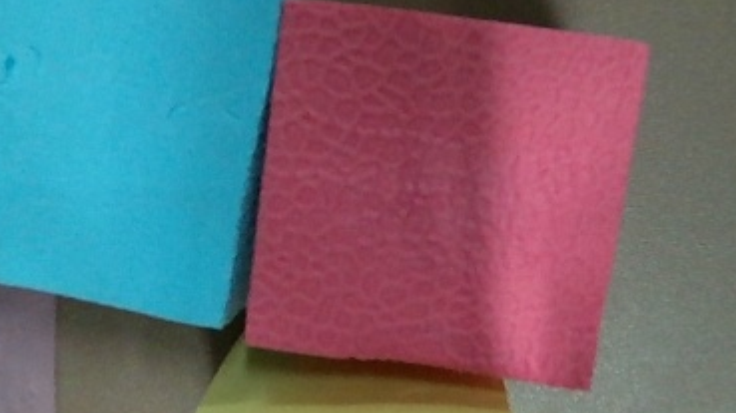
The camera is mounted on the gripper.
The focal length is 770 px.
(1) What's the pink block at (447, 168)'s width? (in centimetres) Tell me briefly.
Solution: To grasp the pink block at (447, 168), the gripper must open about 5.9cm.
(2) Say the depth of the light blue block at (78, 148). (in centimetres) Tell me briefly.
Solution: Seen from the camera, the light blue block at (78, 148) lies at a depth of 12.9cm.
